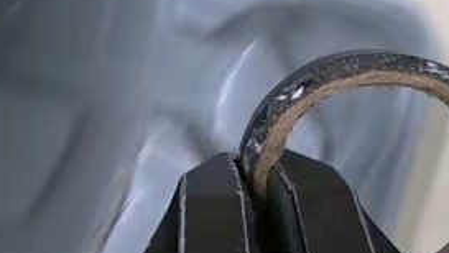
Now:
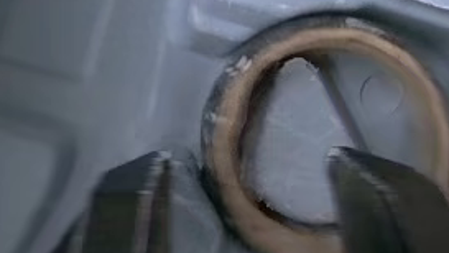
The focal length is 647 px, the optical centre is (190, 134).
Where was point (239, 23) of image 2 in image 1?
[213, 14]
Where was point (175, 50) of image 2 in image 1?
[164, 36]
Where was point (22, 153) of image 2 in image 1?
[45, 116]
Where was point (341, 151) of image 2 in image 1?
moved
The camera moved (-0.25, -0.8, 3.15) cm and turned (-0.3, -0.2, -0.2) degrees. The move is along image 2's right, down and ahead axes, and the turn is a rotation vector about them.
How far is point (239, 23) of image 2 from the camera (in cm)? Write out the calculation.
In image 1: (213, 14)
Lens distortion: small
Without the rotation = (213, 14) rotated by (0.3, 0.2, 0.2) degrees = (216, 11)
Parallax in x = 216 - 239 = -23 px
Pixels from centre = 216 - 190 = 26 px
Depth = (focal length · move right - pixels from centre · move ahead) / parallax = (647 · (-0.25) - 26 · 3.15) / (-23) = (-161.75 - 81.9) / (-23) = -243.65 / (-23) = 10.6 cm
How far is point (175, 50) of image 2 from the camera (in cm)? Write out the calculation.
In image 1: (164, 36)
Lens distortion: small
Without the rotation = (164, 36) rotated by (0.3, 0.2, 0.2) degrees = (167, 32)
Parallax in y = 32 - 50 = -18 px
Pixels from centre = 32 - 134 = -102 px
Depth = (focal length · move down - pixels from centre · move ahead) / parallax = (647 · (-0.8) - (-102) · 3.15) / (-18) = (-517.6 - (-321.3)) / (-18) = -196.3 / (-18) = 10.9 cm
